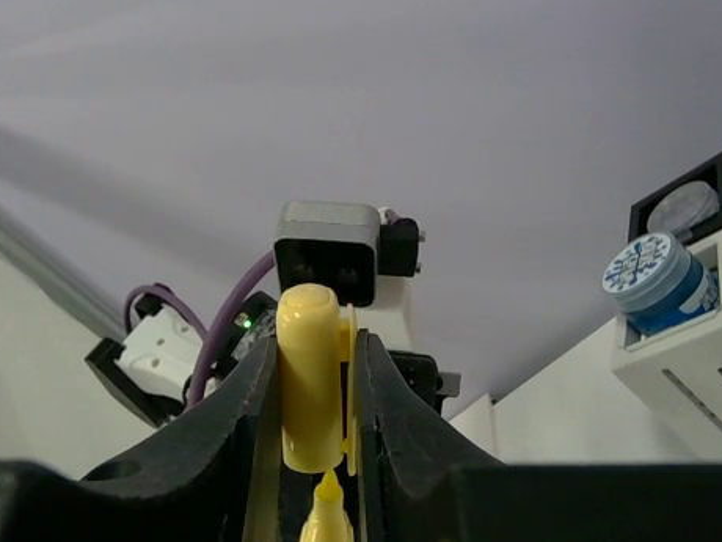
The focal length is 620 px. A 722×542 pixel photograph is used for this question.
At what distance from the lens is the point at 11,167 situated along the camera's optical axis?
0.79m

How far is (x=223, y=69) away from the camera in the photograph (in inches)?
27.61

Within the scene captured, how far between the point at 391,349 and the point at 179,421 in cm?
17.1

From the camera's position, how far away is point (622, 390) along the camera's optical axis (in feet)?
2.09

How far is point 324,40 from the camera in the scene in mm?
674

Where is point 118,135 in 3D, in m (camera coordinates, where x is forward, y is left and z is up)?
(0.753, 0.299, 0.166)

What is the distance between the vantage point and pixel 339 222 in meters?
0.25

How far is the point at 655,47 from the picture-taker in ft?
2.08

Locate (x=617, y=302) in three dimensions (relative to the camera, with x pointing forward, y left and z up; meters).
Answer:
(0.456, -0.187, -0.023)

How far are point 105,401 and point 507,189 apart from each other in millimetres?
659

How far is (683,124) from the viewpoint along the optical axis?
0.66m

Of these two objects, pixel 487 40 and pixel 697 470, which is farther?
pixel 487 40

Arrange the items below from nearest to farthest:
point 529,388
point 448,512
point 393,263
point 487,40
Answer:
point 448,512 → point 393,263 → point 487,40 → point 529,388

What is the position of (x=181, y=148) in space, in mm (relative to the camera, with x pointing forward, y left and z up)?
(749, 219, 149)

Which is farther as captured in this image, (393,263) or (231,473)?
(393,263)

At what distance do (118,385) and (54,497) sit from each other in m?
0.52

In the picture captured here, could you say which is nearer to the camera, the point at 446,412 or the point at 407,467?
the point at 407,467

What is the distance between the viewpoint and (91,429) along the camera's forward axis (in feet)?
3.14

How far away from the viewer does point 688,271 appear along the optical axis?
1.420 ft

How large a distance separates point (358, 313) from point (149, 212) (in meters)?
0.60

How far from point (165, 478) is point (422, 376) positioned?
0.606 ft

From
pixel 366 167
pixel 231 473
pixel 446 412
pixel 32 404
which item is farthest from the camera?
pixel 32 404

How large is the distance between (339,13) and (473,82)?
0.16 meters
